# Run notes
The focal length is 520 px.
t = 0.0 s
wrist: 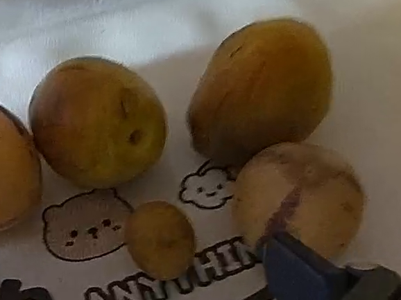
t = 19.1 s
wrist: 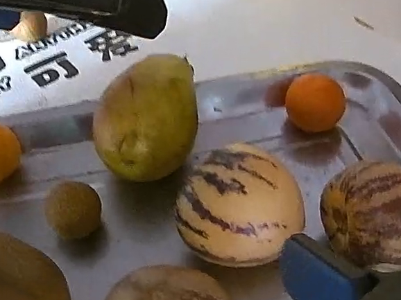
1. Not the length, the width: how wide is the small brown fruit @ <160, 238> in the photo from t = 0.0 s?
Approximately 25 millimeters
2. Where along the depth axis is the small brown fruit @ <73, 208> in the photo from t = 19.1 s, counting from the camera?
Approximately 239 millimeters
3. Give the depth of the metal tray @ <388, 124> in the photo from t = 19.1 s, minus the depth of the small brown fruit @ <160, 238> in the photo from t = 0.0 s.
91 millimeters
